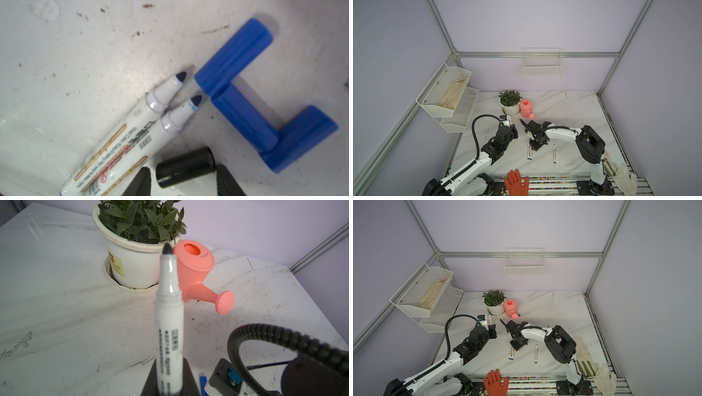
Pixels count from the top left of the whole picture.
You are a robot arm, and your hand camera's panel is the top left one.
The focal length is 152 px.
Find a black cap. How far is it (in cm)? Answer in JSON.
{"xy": [186, 166], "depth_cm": 9.0}
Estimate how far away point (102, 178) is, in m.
0.096
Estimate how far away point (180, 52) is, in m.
0.078
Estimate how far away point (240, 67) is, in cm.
6.6
